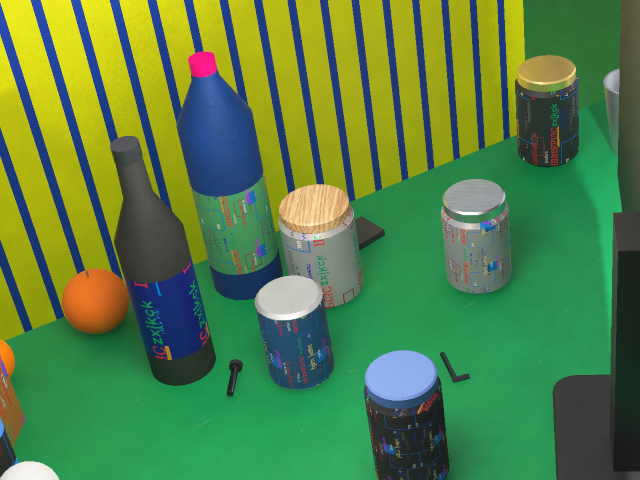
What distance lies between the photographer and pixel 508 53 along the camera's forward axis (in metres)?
2.042

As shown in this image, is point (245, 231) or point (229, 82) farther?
point (229, 82)

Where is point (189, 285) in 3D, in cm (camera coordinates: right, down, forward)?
(-14.1, 4.9, 129.1)

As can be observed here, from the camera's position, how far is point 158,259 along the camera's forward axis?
4.091 feet

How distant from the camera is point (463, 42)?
1.986m

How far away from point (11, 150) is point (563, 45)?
182.4 cm

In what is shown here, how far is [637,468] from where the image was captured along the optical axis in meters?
1.149

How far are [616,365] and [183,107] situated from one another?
56.3 cm

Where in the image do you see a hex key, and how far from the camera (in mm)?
(451, 370), 1305 mm

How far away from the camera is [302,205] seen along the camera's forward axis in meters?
1.382

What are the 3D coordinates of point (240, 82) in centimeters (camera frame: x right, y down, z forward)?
(-12.2, -24.2, 182.8)

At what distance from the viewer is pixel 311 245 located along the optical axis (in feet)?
4.473

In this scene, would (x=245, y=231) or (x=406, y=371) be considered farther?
(x=245, y=231)

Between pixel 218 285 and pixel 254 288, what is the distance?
47 millimetres

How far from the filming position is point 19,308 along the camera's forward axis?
6.061 ft

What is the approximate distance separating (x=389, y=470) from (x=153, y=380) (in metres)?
0.336

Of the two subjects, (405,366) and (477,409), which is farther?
(477,409)

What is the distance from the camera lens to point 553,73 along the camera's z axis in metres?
1.541
